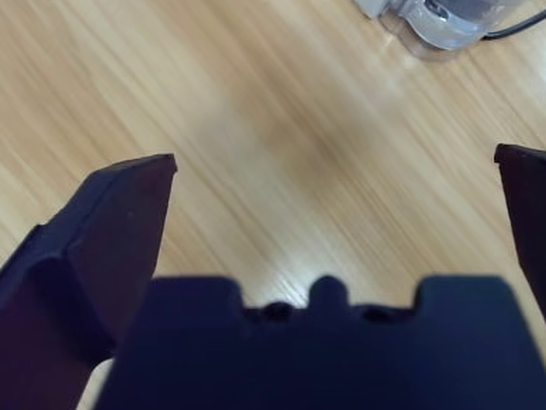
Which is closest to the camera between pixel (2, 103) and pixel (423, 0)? pixel (423, 0)
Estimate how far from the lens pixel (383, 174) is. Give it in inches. 12.4
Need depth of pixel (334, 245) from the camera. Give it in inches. 12.2
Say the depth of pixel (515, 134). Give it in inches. 12.7
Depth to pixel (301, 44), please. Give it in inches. 12.5
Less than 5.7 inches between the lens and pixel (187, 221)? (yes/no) no
